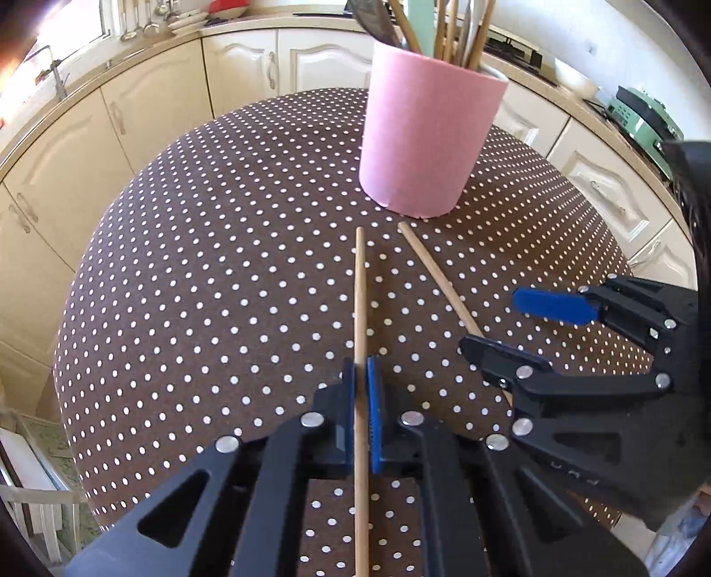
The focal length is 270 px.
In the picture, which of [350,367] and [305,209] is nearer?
[350,367]

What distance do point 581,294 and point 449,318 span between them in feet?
0.270

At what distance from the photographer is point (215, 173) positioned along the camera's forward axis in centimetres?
18.6

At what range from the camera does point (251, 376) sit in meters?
0.121

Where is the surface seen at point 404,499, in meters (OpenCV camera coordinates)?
(0.022, 0.094, 0.100)

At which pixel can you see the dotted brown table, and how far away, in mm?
(222, 266), 147 mm

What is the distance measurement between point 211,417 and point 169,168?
0.221 metres

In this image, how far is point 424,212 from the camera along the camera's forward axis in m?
0.177

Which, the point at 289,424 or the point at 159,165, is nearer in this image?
the point at 289,424

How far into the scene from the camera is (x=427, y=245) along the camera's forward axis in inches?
6.68

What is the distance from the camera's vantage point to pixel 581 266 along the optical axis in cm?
18.7

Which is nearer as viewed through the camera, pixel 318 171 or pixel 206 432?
pixel 206 432

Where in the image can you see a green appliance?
(640, 115)

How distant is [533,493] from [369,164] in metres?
0.190

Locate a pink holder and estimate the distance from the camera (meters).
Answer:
[426, 137], 0.127 meters

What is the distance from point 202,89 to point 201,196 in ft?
3.530

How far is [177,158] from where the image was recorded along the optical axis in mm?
195

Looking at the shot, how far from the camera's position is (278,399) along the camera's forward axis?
0.387ft

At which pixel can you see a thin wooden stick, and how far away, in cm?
(359, 292), 14.1 cm

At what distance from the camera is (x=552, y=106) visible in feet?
1.206

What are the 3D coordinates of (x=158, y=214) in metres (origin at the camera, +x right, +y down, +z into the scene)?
(-0.152, -0.063, 0.162)
